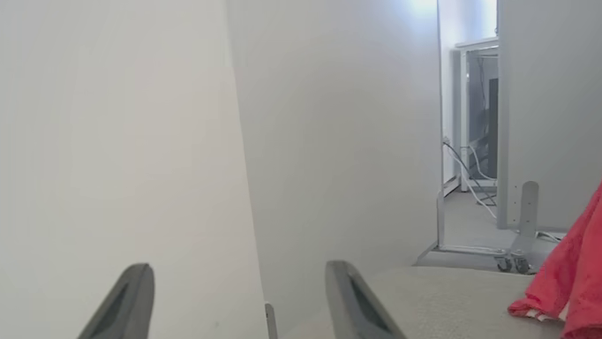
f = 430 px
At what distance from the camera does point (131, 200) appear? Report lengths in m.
0.417
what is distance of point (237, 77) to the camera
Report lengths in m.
0.540
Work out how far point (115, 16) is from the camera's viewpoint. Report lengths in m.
0.385
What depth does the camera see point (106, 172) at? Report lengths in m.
0.391
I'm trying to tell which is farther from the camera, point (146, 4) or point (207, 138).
point (207, 138)
